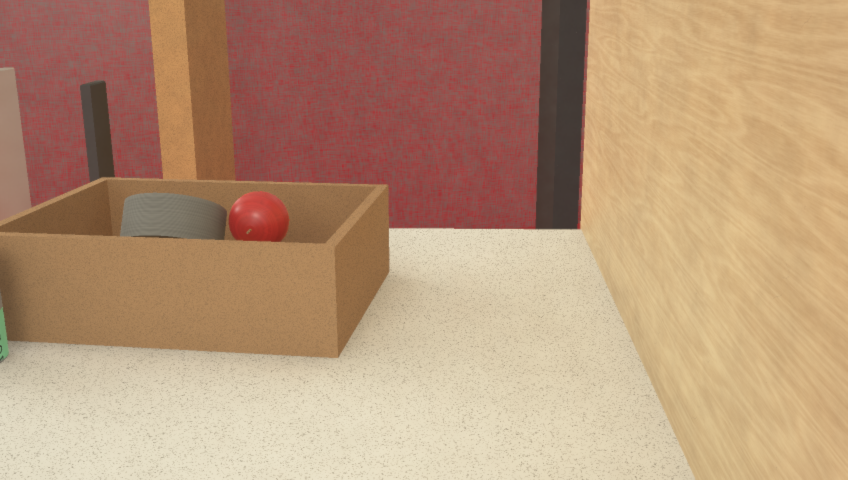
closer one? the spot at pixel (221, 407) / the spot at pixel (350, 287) the spot at pixel (221, 407)
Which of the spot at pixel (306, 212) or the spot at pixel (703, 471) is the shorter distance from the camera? the spot at pixel (703, 471)
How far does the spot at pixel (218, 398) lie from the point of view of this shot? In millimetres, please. 872mm
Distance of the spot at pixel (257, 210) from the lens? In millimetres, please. 1024mm
